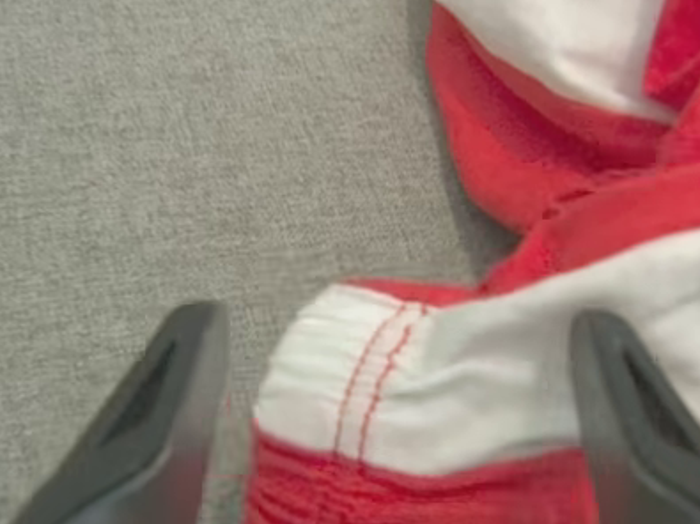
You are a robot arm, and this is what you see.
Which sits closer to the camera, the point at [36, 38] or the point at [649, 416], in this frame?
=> the point at [649, 416]
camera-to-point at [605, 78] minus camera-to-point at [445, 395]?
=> 6.0 cm
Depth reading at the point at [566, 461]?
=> 11.2 cm
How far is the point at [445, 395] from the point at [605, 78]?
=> 9.0 cm
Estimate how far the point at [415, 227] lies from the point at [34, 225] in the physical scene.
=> 7.6 cm
